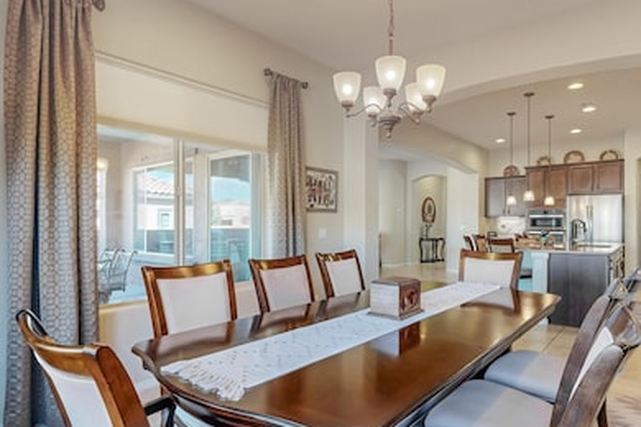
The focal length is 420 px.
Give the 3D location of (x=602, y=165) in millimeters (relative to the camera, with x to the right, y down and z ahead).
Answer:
(5626, -957, 8153)

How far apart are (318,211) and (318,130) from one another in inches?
34.7

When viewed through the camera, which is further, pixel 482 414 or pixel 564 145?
pixel 564 145

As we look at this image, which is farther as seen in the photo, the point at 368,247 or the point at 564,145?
the point at 564,145

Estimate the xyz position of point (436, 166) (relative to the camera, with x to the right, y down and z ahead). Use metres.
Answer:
(3.02, -1.20, 10.80)

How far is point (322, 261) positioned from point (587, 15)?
2.94 m

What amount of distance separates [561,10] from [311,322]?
330cm

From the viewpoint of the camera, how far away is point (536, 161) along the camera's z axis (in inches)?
367

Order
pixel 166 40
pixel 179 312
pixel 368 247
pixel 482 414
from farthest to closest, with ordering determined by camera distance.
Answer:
1. pixel 368 247
2. pixel 166 40
3. pixel 179 312
4. pixel 482 414

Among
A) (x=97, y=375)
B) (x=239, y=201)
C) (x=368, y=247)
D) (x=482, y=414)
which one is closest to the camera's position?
(x=97, y=375)

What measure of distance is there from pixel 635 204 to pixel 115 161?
8.58m

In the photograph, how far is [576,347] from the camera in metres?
1.35

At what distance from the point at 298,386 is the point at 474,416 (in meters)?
0.78

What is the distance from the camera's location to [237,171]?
13.8 ft

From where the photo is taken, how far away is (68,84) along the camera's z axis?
105 inches

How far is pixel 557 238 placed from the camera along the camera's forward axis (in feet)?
28.3

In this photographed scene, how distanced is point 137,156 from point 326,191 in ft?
6.38

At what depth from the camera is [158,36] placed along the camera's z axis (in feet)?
10.8

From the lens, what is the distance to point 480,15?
3546mm

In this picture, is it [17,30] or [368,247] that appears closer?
[17,30]

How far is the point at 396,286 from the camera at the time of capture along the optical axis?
211 cm

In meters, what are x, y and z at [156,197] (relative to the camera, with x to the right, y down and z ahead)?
(-1.39, -0.13, 3.73)

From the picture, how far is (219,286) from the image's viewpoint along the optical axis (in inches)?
93.5
